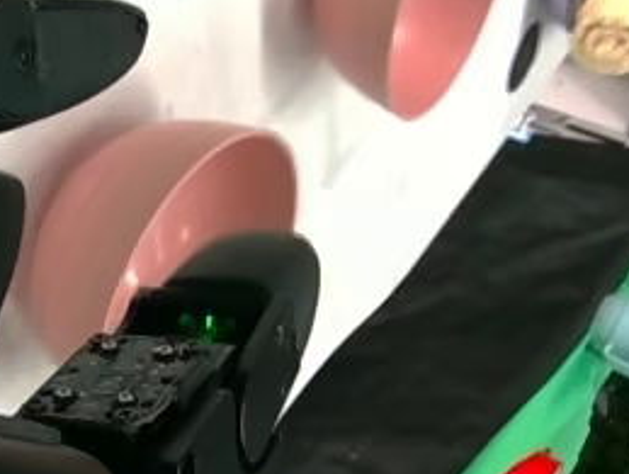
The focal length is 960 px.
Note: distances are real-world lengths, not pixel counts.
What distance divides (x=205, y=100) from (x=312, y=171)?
0.450 ft

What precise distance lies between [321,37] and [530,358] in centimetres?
59.9

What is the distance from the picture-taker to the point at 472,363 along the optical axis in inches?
37.85

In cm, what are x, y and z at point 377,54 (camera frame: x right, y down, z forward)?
(2.5, -7.6, 41.2)

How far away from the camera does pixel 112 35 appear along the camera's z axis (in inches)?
4.30

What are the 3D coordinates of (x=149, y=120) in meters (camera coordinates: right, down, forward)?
(-0.065, -0.046, 0.372)

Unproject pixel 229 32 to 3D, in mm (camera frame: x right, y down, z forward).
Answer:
(-36, -85, 399)

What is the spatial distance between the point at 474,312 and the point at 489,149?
0.232 metres

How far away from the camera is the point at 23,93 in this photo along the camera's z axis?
0.096 meters

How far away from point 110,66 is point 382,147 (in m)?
0.504

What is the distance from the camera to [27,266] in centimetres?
33.7

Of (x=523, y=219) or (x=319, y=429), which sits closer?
(x=319, y=429)

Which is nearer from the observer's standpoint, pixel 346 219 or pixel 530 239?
pixel 346 219

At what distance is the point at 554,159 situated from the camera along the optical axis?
3.545 ft

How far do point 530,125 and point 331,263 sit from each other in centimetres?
55.6

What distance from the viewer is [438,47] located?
48.3 cm

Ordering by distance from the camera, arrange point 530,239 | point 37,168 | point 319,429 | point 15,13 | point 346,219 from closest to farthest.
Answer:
point 15,13
point 37,168
point 346,219
point 319,429
point 530,239

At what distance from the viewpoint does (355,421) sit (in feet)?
3.017

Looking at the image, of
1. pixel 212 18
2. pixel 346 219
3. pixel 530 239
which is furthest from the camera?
pixel 530 239

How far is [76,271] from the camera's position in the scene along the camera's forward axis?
12.38 inches

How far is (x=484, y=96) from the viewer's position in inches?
29.00

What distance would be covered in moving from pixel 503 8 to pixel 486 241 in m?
0.376

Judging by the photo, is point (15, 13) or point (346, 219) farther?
point (346, 219)
